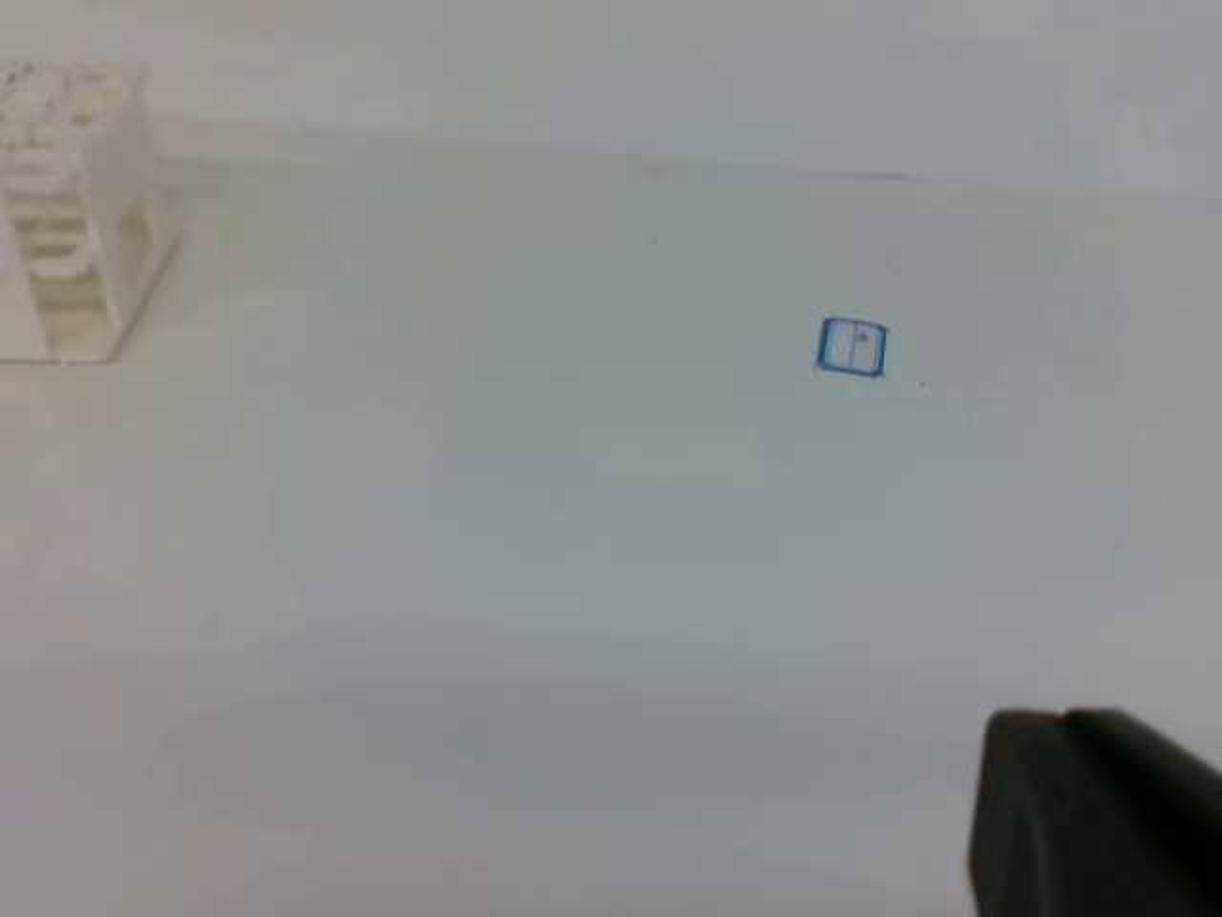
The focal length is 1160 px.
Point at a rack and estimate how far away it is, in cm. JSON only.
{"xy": [67, 213], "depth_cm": 32.7}
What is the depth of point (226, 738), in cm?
25.0
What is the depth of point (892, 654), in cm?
28.7
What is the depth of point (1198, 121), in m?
0.474
